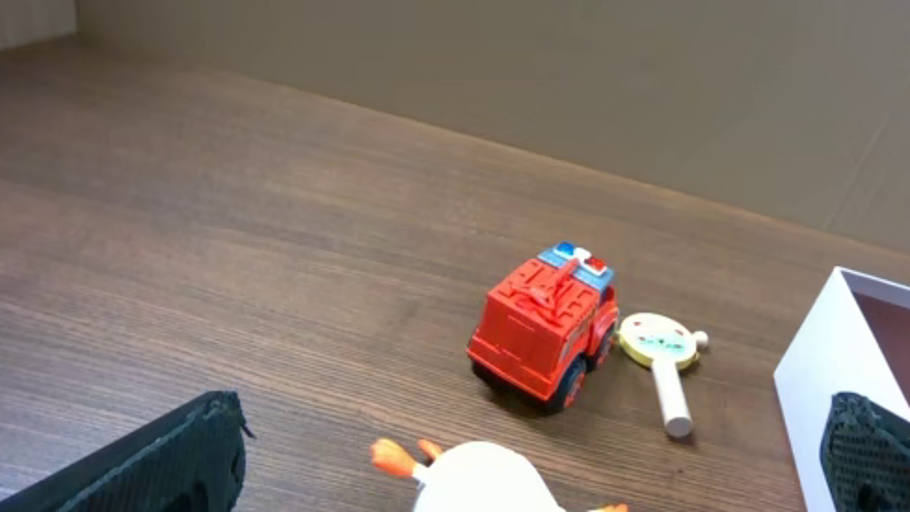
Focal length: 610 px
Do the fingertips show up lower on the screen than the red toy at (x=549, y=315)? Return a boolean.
True

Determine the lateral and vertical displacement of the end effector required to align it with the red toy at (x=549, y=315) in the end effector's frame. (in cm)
0.6 cm to the right, then 10.6 cm down

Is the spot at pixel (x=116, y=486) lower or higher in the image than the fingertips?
Lower

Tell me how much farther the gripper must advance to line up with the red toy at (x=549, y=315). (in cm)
17.4 cm

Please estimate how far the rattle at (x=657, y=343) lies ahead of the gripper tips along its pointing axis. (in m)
0.240 m

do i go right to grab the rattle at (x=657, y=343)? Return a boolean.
True

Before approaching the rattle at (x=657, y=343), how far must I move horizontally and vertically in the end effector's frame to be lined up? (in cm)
7.7 cm to the right, then 17.7 cm down

